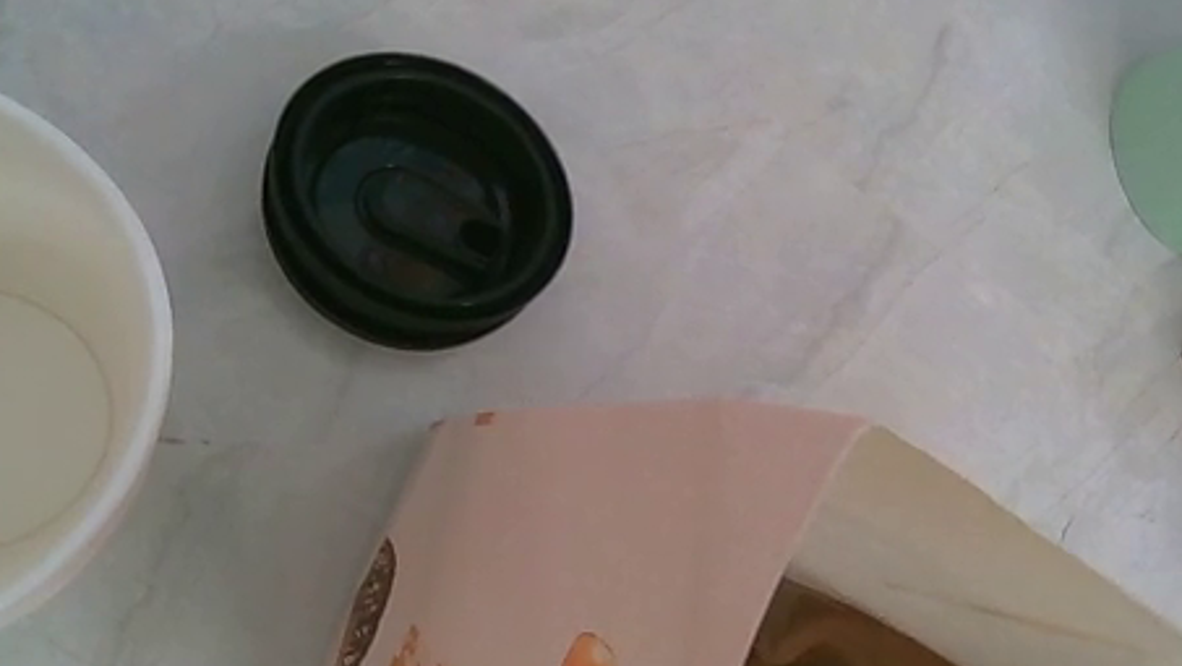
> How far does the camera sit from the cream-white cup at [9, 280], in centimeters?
approximately 22.7 cm
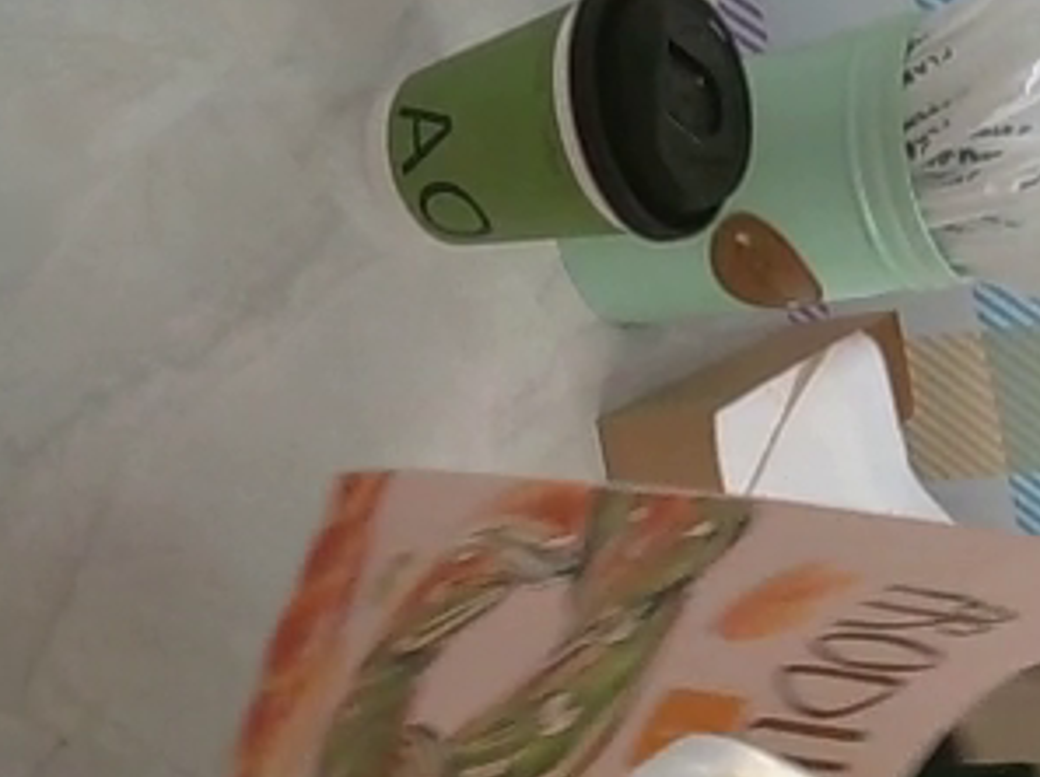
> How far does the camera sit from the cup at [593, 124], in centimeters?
approximately 42.4 cm
